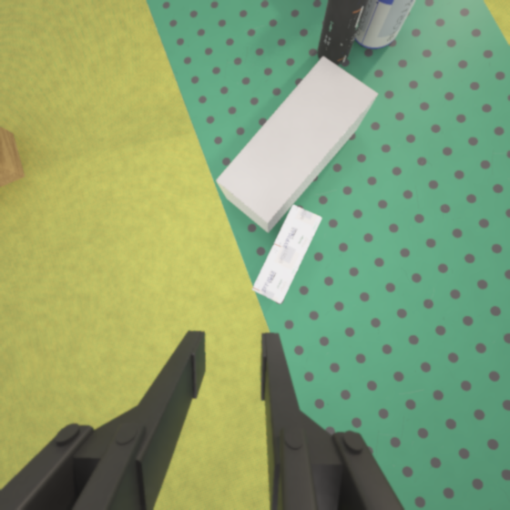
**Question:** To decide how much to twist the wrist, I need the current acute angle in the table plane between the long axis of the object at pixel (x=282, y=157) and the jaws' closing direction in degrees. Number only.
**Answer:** 51

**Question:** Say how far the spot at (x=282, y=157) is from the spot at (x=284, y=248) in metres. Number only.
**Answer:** 0.123

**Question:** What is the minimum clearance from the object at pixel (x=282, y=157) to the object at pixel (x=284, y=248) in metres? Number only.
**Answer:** 0.012

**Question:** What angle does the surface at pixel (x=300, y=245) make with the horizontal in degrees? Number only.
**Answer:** 0

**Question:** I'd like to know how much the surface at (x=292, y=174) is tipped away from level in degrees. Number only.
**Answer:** 0

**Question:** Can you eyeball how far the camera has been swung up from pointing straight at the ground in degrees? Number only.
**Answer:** 6

